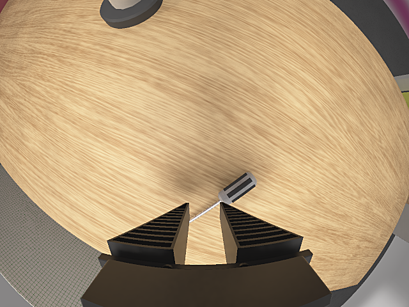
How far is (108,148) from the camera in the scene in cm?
17.8

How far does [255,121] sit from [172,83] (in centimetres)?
10.5

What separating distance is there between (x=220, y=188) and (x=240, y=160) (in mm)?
40

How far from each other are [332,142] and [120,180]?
29.8 centimetres

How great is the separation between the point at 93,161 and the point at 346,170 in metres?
0.382

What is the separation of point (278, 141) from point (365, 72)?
0.870 feet

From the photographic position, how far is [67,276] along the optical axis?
29.2 centimetres

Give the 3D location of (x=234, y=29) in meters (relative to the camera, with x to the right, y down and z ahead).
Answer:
(0.039, -0.158, 0.165)

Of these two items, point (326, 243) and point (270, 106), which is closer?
point (270, 106)

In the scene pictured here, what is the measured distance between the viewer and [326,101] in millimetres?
185

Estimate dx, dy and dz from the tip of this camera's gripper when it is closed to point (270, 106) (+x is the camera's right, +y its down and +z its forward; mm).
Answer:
(79, -111, 31)

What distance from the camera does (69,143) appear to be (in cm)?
17.3

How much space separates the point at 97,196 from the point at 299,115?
0.289 meters

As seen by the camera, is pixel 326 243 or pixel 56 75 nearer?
pixel 56 75

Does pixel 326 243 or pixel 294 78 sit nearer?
pixel 294 78

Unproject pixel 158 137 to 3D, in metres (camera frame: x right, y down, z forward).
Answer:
(-0.052, -0.018, 0.180)

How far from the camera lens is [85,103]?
16.8 centimetres

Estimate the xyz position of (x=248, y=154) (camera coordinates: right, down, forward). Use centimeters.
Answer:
(5.1, 0.0, 18.8)

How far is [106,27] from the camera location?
15.3cm

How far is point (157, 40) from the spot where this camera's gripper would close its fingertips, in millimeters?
201

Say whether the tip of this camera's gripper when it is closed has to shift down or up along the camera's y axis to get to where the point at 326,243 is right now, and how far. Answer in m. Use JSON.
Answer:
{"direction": "down", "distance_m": 0.119}

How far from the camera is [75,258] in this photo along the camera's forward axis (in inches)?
14.89

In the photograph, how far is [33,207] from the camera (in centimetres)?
40.9

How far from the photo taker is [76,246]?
16.84 inches

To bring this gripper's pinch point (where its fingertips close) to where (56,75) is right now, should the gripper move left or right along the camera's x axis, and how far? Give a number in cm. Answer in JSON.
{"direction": "left", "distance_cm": 22.4}
